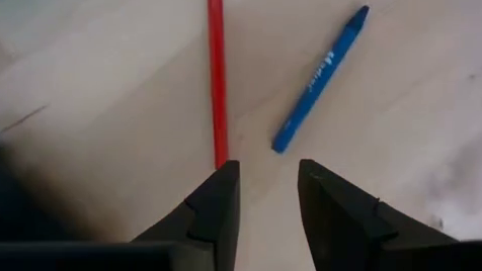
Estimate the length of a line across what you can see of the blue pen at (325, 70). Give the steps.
Actual size ≈ 8.7 cm
Endpoints: (275, 150), (366, 6)
Size in pixels = √((366 − 275)² + (150 − 6)²) = 170 px
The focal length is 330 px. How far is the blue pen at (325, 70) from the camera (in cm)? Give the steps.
Distance from the camera = focal length × actual size ÷ size in pixels = 330 × 8.7 ÷ 170 = 16.9 cm
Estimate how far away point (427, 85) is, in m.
0.18
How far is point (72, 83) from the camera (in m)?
0.17
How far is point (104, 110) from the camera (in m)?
0.17
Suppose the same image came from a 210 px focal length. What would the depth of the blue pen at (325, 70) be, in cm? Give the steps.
Distance from the camera = focal length × actual size ÷ size in pixels = 210 × 8.7 ÷ 170 = 10.7 cm
